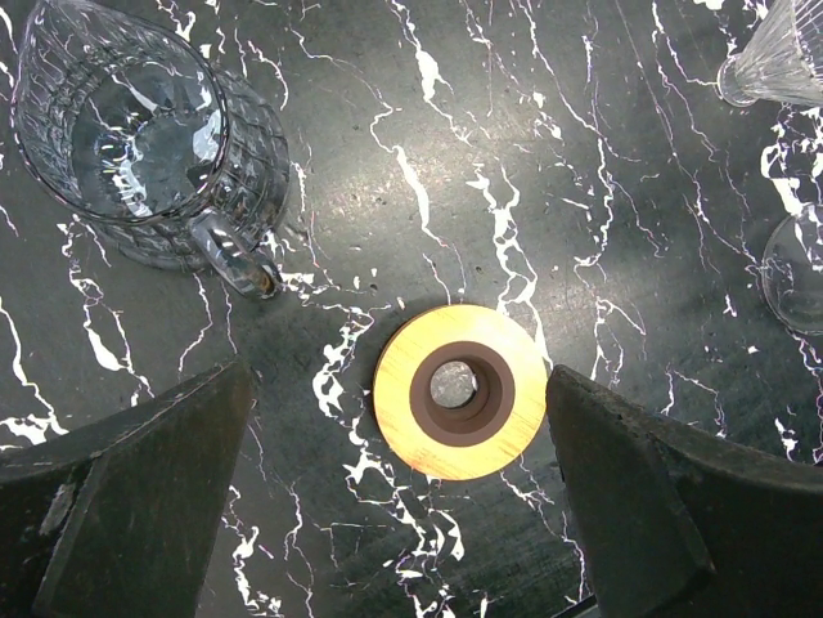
(1) How much distance separates the camera from the handle @ 250,271? Use millimeters. Just the number.
Solution: 211
(2) What's the grasp width for the handle @ 250,271? Use millimeters. Just the number.
Solution: 16
(3) Longest side of the handle @ 250,271 — how long? Use millimeters. Just the number.
Solution: 50
